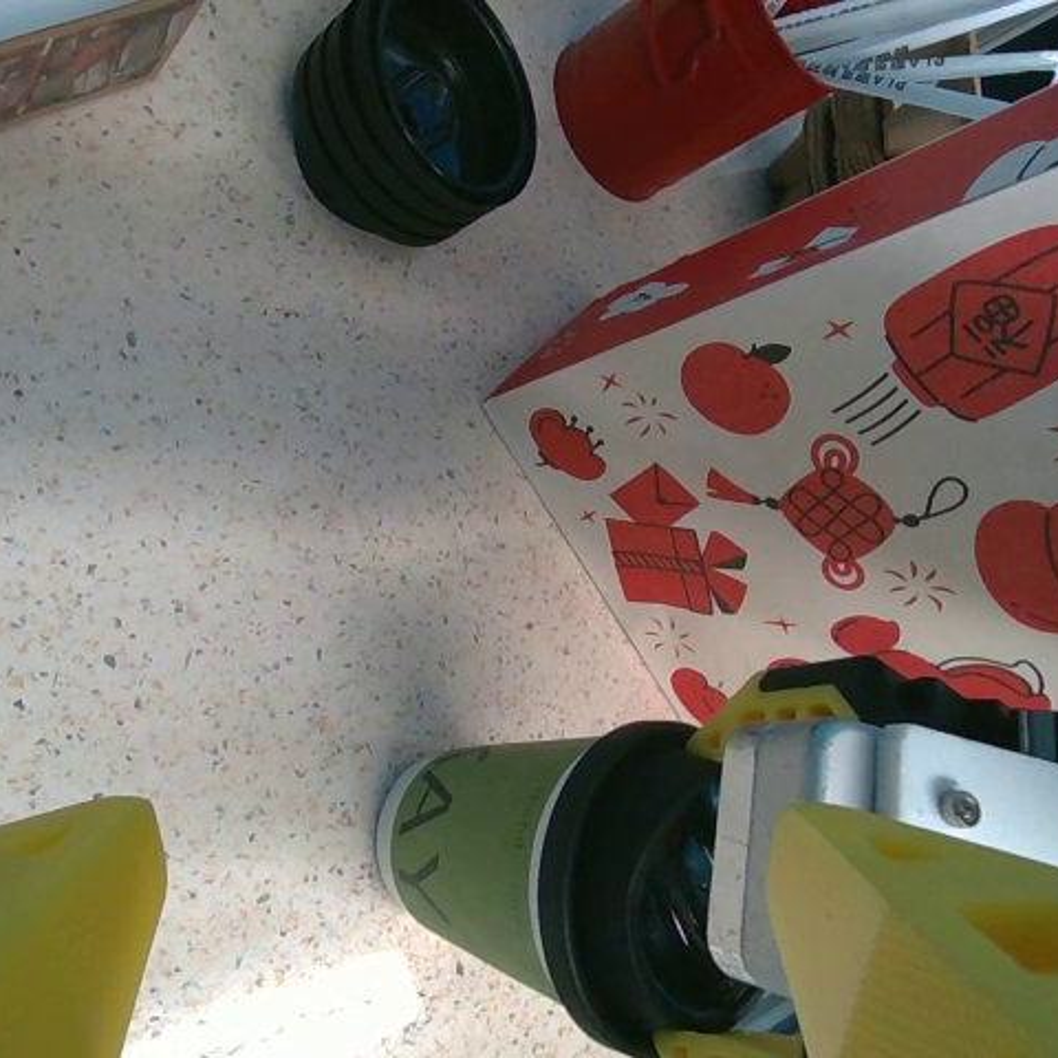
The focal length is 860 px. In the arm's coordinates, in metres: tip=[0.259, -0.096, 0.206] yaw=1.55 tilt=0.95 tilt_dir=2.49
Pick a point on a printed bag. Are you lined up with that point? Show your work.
Printed bag: at (893, 397)
Going straight down, the gripper lands at: (23, 777)
Gap right in the image ≈ 0.204 m
Gap up in the image ≈ 0.116 m
Image right, in the arm's axes = (cos(yaw), sin(yaw)) = (cos(1.55), sin(1.55)) = (0.021, 1.000)
Image up, in the arm's axes = (-sin(yaw), cos(yaw)) = (-1.000, 0.021)
Move = gap right × image right + gap up × image up = 0.204 × (0.021, 1.000) + 0.116 × (-1.000, 0.021) = (-0.112, 0.206) m
New position = tip + move = (0.259, -0.096) + (-0.112, 0.206) = (0.147, 0.110) m
Distance to move = √((-0.112)² + 0.206²) = 0.234 m
Lined up (within 0.02 m)? 0.234 ≥ 0.02, so no
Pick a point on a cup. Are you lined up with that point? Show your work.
Cup: at (508, 873)
Going straight down, the gripper lands at: (23, 777)
Gap right in the image ≈ 0.104 m
Gap up in the image ≈ -0.024 m
Image right, in the arm's axes = (cos(yaw), sin(yaw)) = (cos(1.55), sin(1.55)) = (0.021, 1.000)
Image up, in the arm's axes = (-sin(yaw), cos(yaw)) = (-1.000, 0.021)
Move = gap right × image right + gap up × image up = 0.104 × (0.021, 1.000) + (-0.024) × (-1.000, 0.021) = (0.026, 0.103) m
New position = tip + move = (0.259, -0.096) + (0.026, 0.103) = (0.285, 0.007) m
Distance to move = √(0.026² + 0.103²) = 0.106 m
Lined up (within 0.02 m)? 0.106 ≥ 0.02, so no
